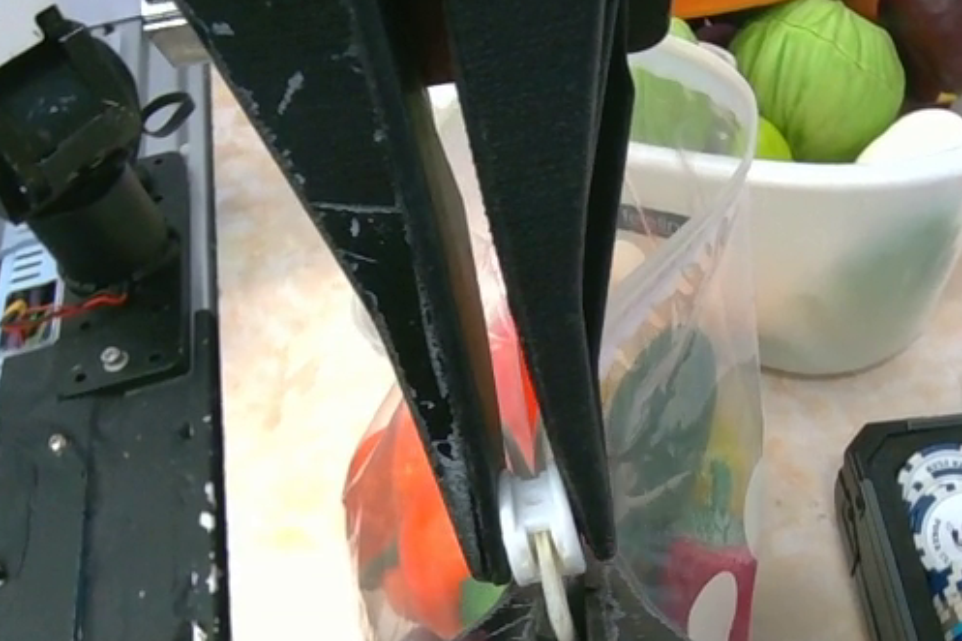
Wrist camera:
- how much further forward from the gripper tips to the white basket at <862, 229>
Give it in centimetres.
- 17.8 cm from the fingertips.
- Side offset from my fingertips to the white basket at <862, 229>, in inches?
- It comes to 4.0 in to the right.
